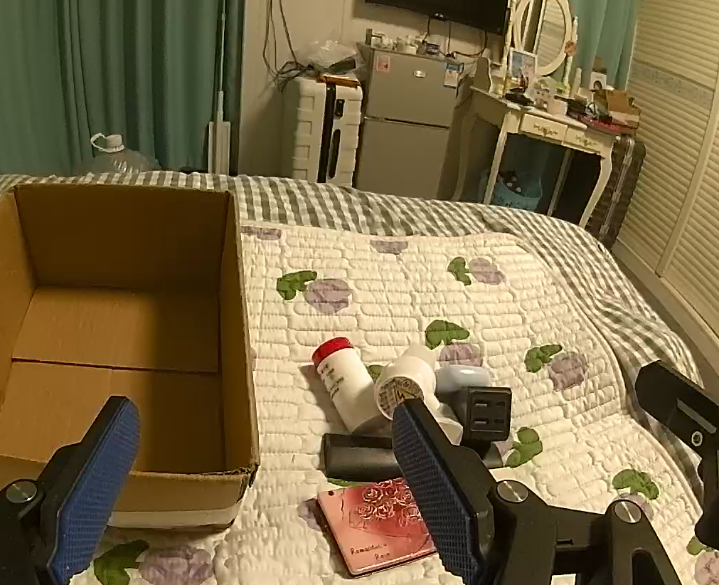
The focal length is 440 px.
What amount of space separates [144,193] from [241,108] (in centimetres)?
188.7

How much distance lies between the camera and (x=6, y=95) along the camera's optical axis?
3.697ft

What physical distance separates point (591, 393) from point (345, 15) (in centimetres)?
195.0

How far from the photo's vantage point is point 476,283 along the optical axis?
47.0 cm

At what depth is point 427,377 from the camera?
305 millimetres

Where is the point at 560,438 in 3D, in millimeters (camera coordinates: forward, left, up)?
(353, -188, -127)

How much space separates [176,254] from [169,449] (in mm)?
155

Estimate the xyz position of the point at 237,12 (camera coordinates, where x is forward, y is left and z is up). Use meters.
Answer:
(1.665, 0.491, 1.297)

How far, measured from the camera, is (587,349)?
16.01 inches

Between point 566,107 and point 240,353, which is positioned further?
point 566,107

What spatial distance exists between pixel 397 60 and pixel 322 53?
0.301 m

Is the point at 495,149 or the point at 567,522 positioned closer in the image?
the point at 567,522

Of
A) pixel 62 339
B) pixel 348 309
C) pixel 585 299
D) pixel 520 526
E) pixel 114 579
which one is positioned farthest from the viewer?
pixel 585 299

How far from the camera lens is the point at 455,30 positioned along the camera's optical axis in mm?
1844

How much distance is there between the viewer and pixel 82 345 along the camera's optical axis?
0.291 m

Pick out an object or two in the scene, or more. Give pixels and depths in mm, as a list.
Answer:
- red-capped white bottle (341, 373): 332 mm
- empty cardboard box (109, 302): 327 mm

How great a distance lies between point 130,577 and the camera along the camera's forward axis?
0.598 feet

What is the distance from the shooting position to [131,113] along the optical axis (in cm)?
183.4
